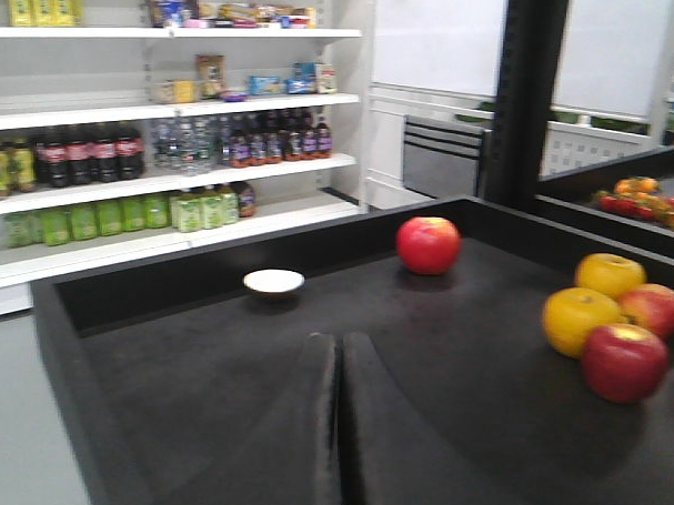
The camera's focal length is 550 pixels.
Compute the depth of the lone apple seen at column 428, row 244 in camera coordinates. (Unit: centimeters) 83 centimeters
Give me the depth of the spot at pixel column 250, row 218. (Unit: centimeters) 270 centimeters
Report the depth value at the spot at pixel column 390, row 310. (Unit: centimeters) 76 centimeters
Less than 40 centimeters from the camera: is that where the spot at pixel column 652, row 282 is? No
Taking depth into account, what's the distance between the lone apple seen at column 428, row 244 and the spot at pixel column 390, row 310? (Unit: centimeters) 13 centimeters
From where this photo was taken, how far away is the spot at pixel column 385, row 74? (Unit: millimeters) 2264 millimeters
